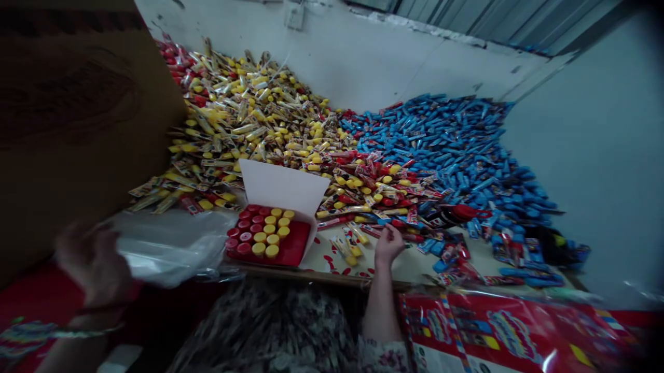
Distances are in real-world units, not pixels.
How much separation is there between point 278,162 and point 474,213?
674 millimetres

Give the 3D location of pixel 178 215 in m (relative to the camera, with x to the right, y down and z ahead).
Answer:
(-0.409, 0.108, 0.453)

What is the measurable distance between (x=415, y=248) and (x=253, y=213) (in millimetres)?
518

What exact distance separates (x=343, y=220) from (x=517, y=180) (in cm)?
89.7

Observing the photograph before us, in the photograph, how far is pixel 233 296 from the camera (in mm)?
402

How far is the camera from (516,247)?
0.575 metres

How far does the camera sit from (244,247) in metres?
0.344

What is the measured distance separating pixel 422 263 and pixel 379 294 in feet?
0.755

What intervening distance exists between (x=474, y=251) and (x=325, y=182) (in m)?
0.702

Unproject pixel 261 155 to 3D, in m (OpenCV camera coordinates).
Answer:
(-0.235, -0.155, 0.608)

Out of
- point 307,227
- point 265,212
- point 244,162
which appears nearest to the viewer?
point 244,162

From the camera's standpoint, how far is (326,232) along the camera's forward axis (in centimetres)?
50.7

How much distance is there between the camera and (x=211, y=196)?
0.511m

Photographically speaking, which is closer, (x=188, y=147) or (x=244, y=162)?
(x=244, y=162)

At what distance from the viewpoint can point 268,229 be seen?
387 millimetres

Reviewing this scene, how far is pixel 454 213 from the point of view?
48.4 cm

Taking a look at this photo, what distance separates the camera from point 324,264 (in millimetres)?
443

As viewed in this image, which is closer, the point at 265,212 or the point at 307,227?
the point at 265,212

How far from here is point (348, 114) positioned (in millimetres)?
1081

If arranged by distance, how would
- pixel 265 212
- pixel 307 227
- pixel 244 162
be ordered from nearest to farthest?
pixel 244 162 → pixel 265 212 → pixel 307 227

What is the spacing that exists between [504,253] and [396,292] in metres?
0.507

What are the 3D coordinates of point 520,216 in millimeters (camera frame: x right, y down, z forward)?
(808, 167, 668)
